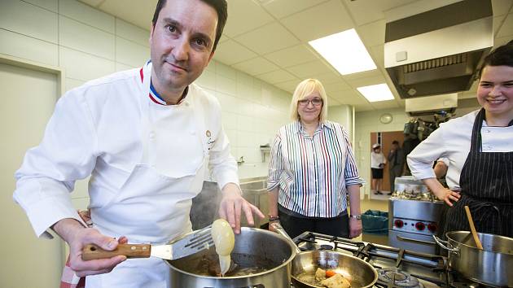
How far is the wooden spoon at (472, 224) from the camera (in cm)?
90.5
